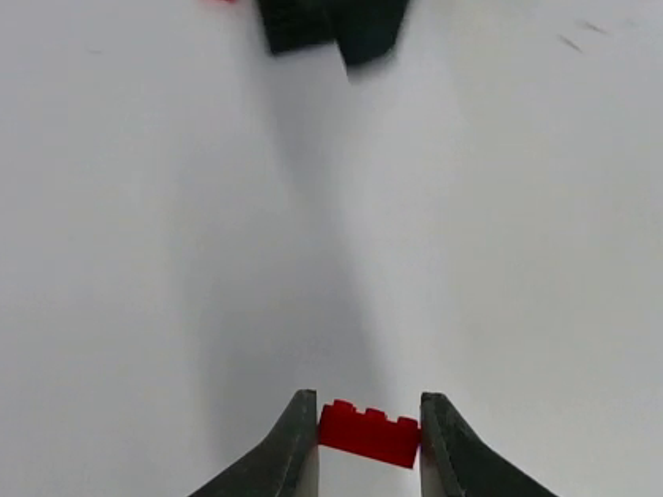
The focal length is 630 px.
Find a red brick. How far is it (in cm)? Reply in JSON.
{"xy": [371, 436], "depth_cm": 14.1}
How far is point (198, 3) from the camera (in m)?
0.338
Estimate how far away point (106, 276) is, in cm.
30.9
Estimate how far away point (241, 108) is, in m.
0.329
